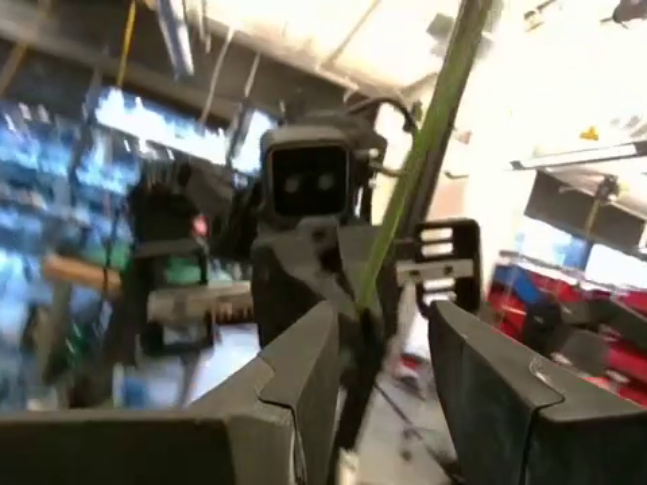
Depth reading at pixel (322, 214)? roughly 25 centimeters
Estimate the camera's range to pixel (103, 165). roughly 433 centimeters
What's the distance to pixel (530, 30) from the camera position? roughly 264 centimeters
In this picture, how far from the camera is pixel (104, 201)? roughly 434 centimeters
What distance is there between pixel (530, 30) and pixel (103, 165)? roughly 386 centimeters
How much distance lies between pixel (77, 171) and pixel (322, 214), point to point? roughly 469 centimeters
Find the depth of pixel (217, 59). roughly 457 centimeters
